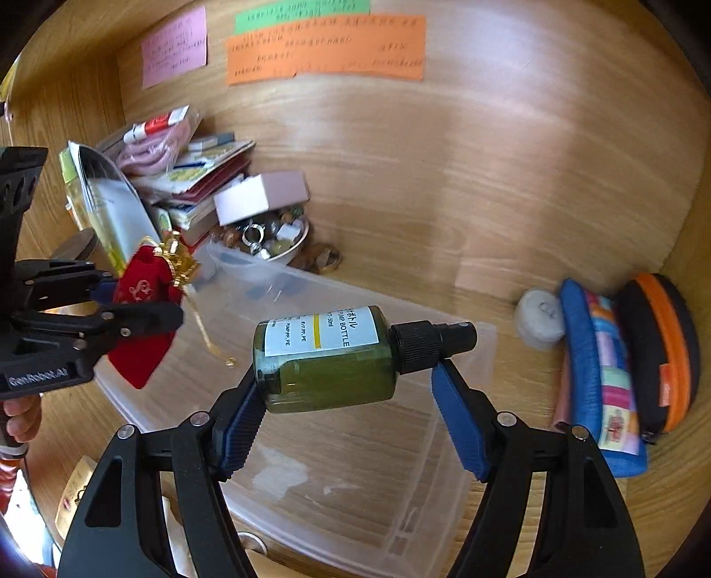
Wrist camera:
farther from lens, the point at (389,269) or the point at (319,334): the point at (389,269)
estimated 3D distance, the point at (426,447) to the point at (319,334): 5.8 in
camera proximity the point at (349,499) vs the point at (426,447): the point at (349,499)
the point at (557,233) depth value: 8.3 in
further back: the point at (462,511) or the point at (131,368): the point at (462,511)
